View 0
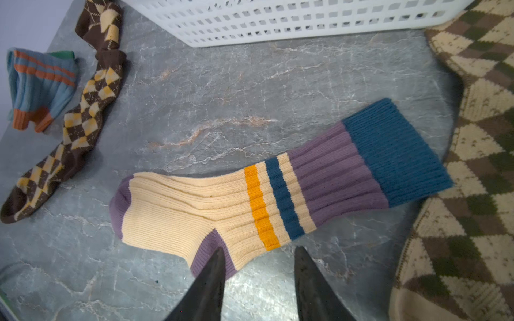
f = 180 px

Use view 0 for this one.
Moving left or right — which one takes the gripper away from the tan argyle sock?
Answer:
left
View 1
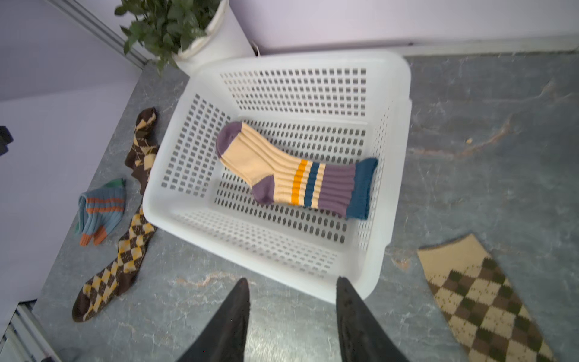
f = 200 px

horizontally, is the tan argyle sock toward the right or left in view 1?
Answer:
right
